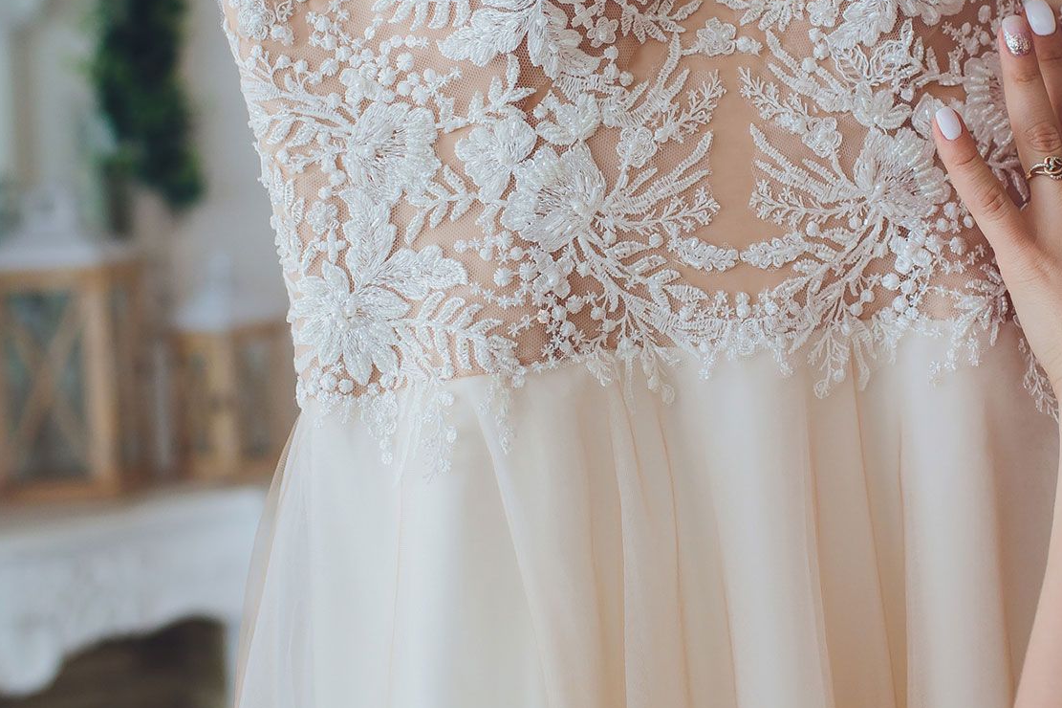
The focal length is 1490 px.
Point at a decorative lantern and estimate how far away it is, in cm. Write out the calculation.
Pixel: (63, 359)
Edges: (49, 194), (75, 495)
Size in pixels = sqrt((75 - 49)**2 + (495 - 194)**2) = 302 px
Physical size ~ 32.6 cm
Distance from the camera = focal length * physical size / size in pixels = 1490 * 32.6 / 302 = 160.8 cm
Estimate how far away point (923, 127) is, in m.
0.60
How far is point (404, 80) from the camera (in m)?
0.55
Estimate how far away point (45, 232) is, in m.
1.60
